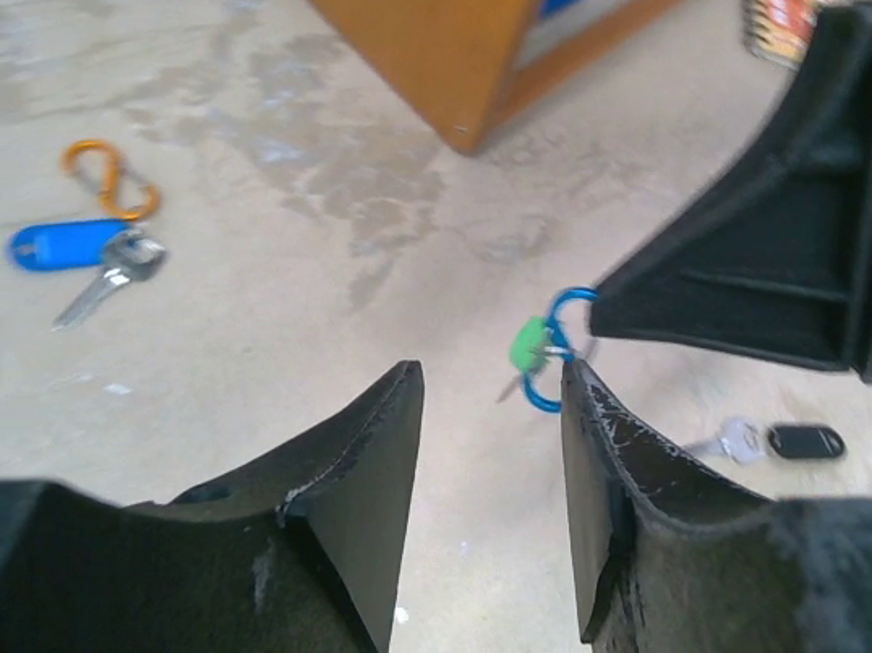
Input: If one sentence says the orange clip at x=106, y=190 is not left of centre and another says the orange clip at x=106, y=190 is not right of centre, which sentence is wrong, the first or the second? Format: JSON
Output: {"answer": "the first"}
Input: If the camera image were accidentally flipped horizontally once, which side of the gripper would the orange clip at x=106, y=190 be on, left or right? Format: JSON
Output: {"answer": "right"}
